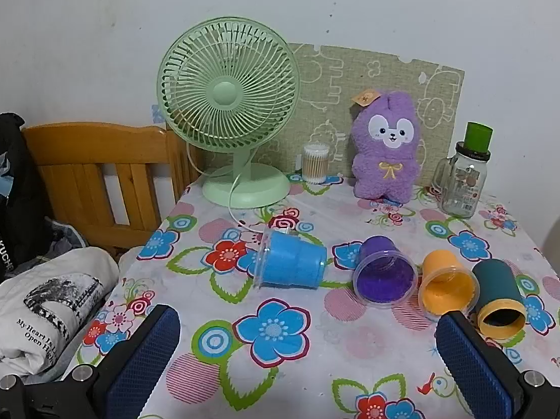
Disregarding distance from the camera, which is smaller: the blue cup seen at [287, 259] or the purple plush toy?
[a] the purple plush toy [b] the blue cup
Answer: b
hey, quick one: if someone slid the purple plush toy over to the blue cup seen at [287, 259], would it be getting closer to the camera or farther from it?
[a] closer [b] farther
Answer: a
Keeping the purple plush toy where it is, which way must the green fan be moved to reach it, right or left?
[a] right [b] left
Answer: a
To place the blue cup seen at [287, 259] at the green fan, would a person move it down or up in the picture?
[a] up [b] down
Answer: a
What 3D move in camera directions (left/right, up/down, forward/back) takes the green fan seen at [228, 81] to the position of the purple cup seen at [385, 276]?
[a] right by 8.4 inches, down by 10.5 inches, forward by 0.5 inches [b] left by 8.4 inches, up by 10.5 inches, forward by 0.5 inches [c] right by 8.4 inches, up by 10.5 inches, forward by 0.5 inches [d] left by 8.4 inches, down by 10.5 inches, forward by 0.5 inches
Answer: a
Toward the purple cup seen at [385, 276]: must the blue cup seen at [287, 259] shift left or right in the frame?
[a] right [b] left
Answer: a
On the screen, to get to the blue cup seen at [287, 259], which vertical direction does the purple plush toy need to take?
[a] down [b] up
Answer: a
